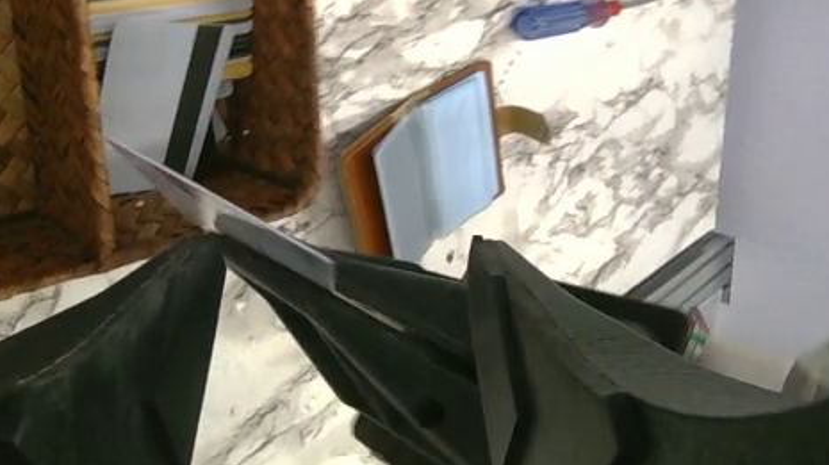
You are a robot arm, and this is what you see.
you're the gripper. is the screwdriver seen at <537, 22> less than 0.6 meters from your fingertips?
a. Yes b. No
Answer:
a
